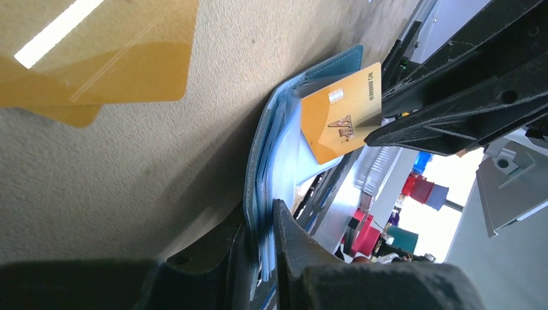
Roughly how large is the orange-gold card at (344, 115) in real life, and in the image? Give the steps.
Actual span ~ 5.5 cm
Edge pixels: (304, 135), (380, 99)
Span in pixels = sqrt((380 - 304)**2 + (135 - 99)**2) = 84 px
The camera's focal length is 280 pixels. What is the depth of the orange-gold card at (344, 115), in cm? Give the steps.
Distance = focal length * actual span / span in pixels = 280 * 5.5 / 84 = 18.3 cm
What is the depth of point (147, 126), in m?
0.090
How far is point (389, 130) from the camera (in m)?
0.178
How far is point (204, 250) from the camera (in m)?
0.079
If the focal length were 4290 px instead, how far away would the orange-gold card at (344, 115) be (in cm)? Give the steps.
Distance = focal length * actual span / span in pixels = 4290 * 5.5 / 84 = 280.9 cm
